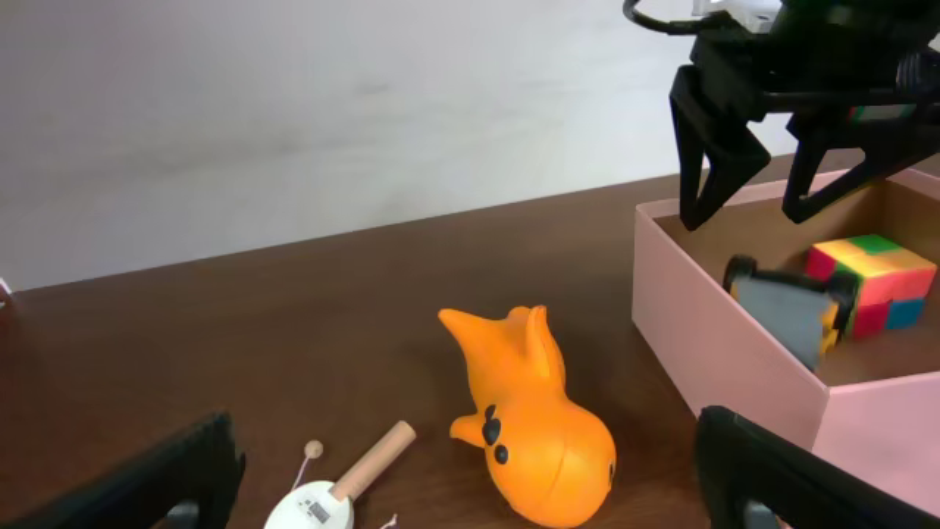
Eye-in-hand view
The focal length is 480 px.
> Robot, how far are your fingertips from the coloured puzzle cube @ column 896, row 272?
13.6 inches
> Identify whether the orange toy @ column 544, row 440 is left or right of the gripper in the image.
right
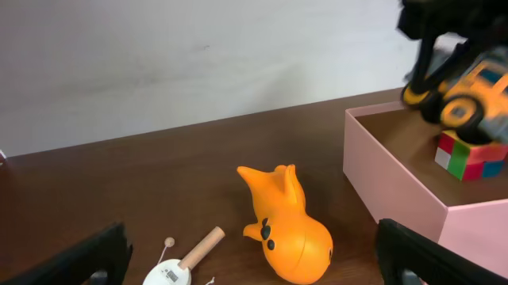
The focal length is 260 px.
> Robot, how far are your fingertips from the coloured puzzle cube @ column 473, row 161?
13.7 inches
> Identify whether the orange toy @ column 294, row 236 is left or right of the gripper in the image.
right
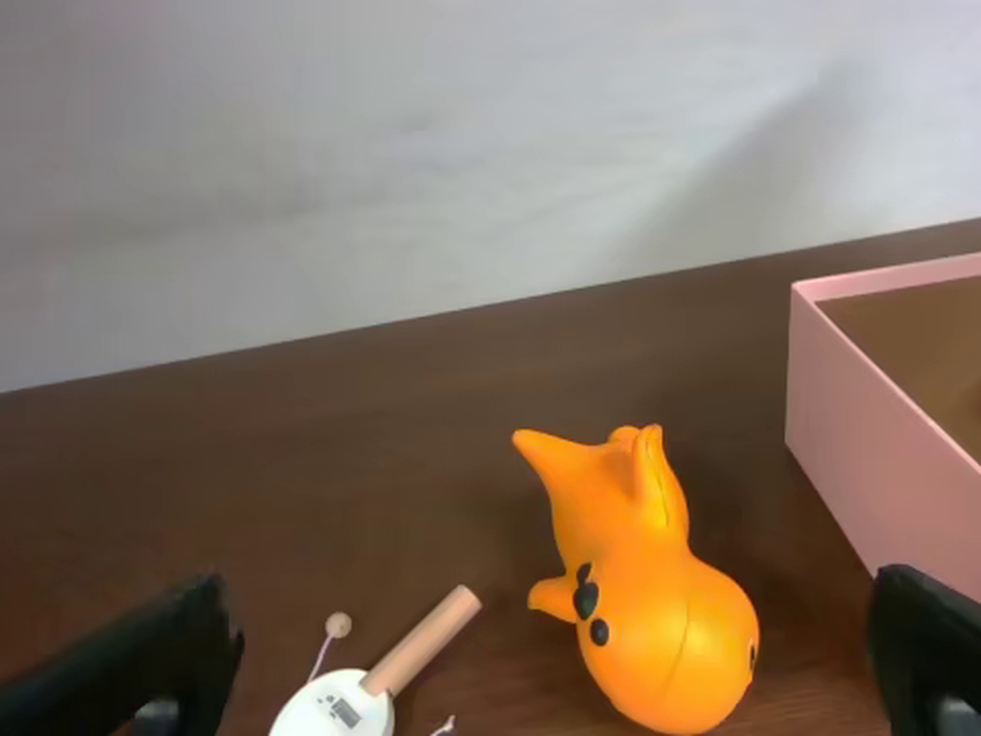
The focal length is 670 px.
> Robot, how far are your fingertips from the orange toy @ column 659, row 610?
5.5 inches
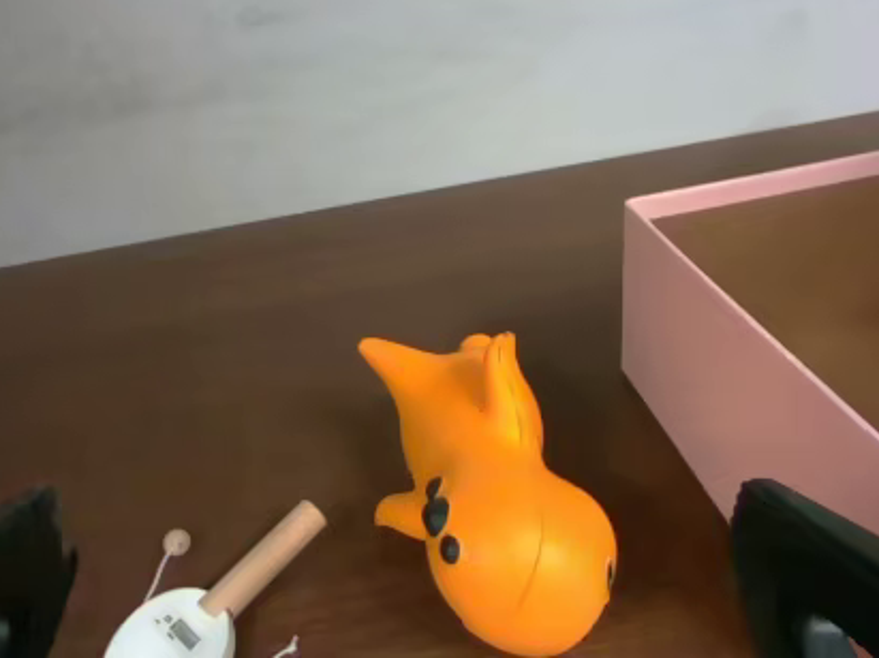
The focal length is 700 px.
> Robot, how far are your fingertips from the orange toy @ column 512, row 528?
5.5 inches
